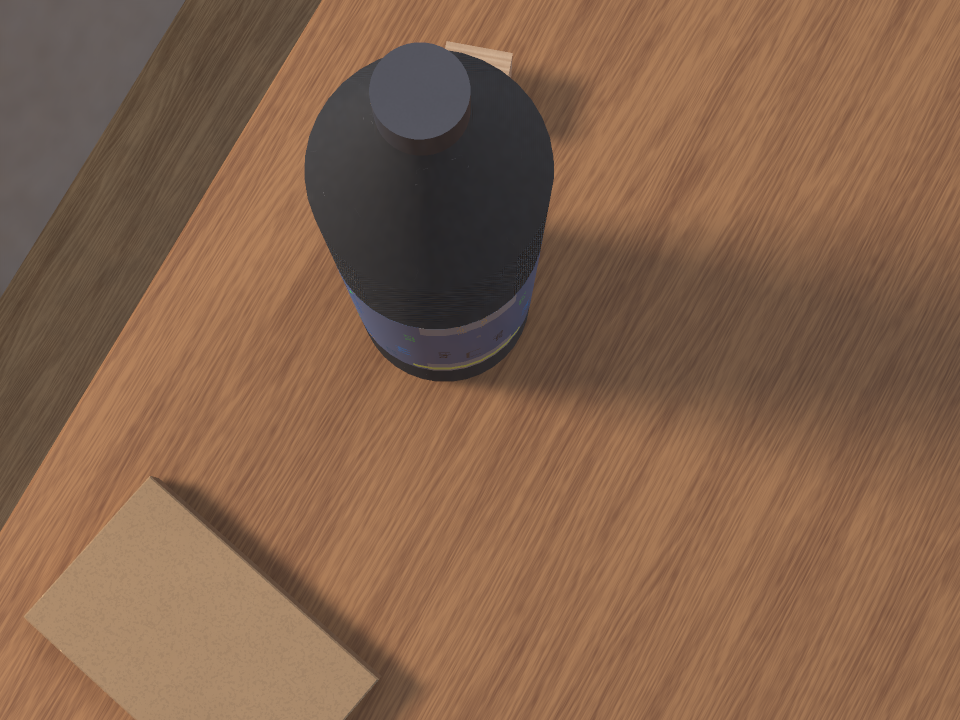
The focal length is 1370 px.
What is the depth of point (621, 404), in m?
0.704
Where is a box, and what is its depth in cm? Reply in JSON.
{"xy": [193, 624], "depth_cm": 66.7}
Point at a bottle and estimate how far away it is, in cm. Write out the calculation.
Location: (433, 205)
Endpoints: (306, 188), (543, 233)
Span in pixels = √((543 − 306)² + (233 − 188)²) = 241 px
Real span ≈ 8.4 cm
Distance from the camera = focal length × real span ÷ span in pixels = 1370 × 8.4 ÷ 241 = 47.8 cm
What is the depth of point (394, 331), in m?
0.580
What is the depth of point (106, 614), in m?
0.668
